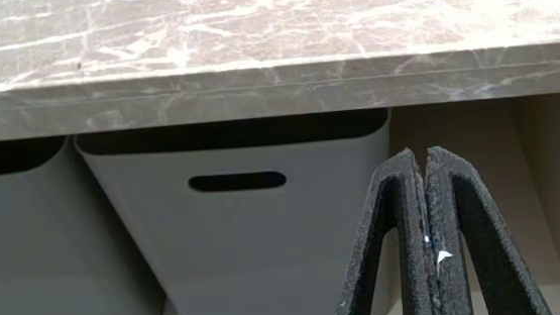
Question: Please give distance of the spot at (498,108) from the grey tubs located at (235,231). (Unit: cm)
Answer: Approximately 51.9 centimetres.

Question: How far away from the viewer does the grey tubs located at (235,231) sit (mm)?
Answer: Approximately 586 millimetres.

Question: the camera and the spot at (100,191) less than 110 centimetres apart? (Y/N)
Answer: Y.

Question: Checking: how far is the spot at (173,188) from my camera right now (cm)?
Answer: Approximately 54.6 centimetres.

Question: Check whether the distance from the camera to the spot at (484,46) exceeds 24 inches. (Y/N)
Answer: N.

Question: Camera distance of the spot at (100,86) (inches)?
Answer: Approximately 15.1 inches.

